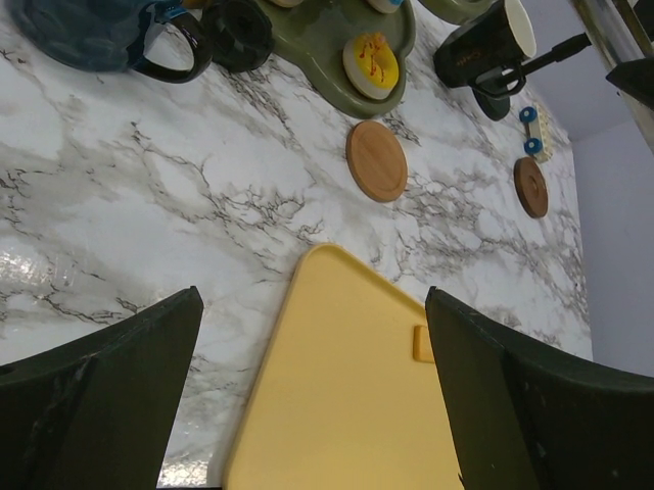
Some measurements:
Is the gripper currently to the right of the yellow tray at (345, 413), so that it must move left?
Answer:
No.
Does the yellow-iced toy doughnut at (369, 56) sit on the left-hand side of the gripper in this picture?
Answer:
No.
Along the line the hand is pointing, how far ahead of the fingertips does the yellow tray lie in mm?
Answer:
30 mm.
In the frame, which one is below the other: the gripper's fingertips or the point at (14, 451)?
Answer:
The point at (14, 451).
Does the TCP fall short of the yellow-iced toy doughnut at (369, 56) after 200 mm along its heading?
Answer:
Yes.
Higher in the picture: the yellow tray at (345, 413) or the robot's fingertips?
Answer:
The robot's fingertips.
